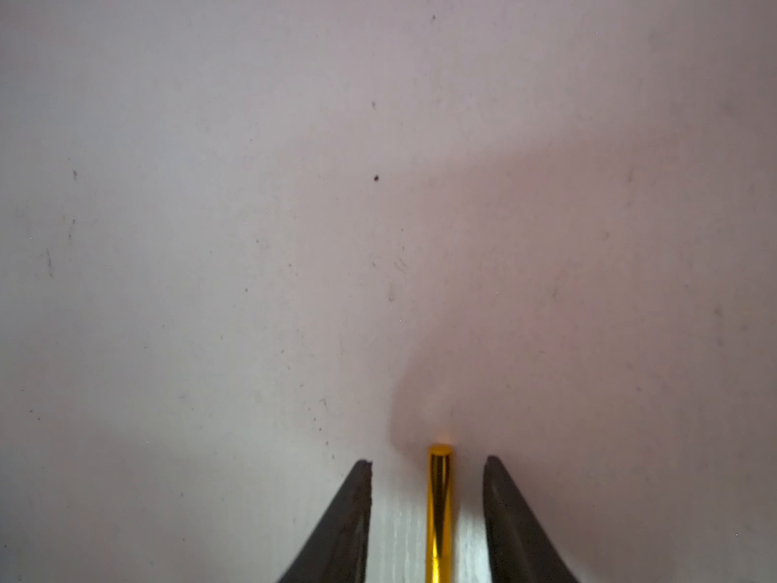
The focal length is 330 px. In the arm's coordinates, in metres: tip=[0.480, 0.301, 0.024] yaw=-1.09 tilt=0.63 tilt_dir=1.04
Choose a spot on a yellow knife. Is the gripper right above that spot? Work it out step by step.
Yellow knife: pixel (439, 504)
Going straight down, the gripper lands at: (440, 465)
Offset right in the picture ≈ -0.001 m
Offset up in the picture ≈ -0.012 m
Picture right, in the arm's axes = (cos(yaw), sin(yaw)) = (cos(-1.09), sin(-1.09)) = (0.462, -0.887)
Picture up, in the arm's axes = (-sin(yaw), cos(yaw)) = (0.887, 0.462)
Move = offset right · picture right + offset up · picture up = -0.001 · (0.462, -0.887) + (-0.012) · (0.887, 0.462) = (-0.011, -0.005) m
Target = tip + move = (0.480, 0.301) + (-0.011, -0.005) = (0.469, 0.296) m
Distance to move = √((-0.011)² + (-0.005)²) = 0.012 m
Lined up (within 0.02 m)? 0.012 < 0.02, so yes
